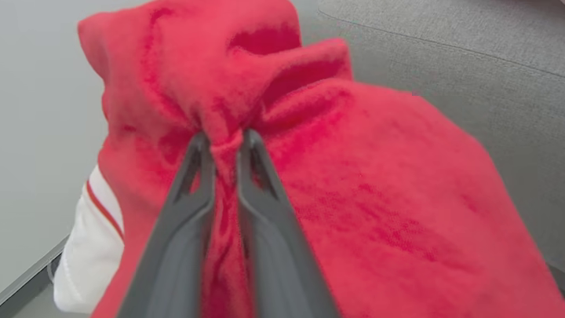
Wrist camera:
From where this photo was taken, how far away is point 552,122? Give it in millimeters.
372
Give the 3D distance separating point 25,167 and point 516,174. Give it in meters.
0.618
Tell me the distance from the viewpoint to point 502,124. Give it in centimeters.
40.2
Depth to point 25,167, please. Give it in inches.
20.4
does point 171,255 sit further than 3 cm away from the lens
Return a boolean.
true
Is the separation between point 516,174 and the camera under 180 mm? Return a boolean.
false
